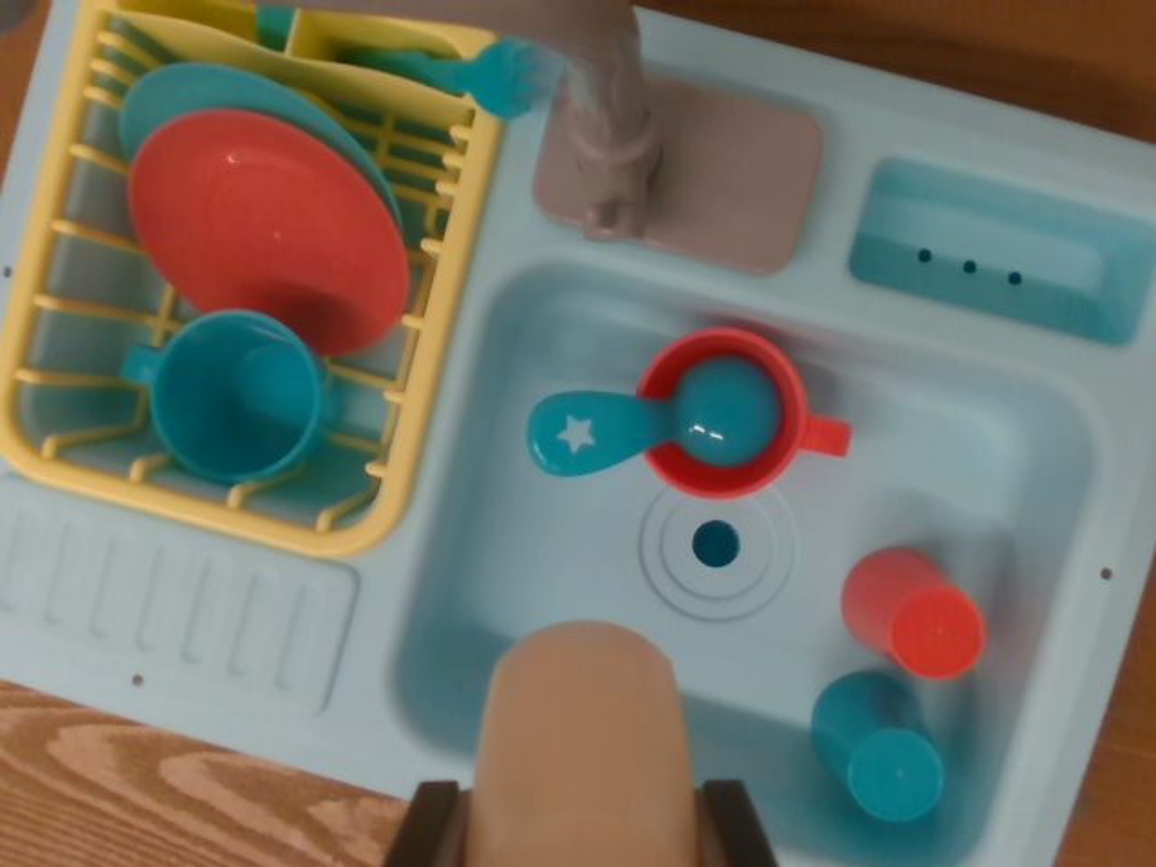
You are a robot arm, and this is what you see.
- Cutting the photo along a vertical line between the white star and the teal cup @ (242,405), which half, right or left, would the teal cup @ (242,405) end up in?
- Left
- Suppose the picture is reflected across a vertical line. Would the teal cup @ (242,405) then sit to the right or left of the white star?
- Right
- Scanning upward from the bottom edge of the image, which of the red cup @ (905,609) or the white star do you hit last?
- The white star
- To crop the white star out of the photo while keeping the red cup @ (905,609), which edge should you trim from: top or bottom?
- Top
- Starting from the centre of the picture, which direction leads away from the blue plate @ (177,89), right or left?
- Right
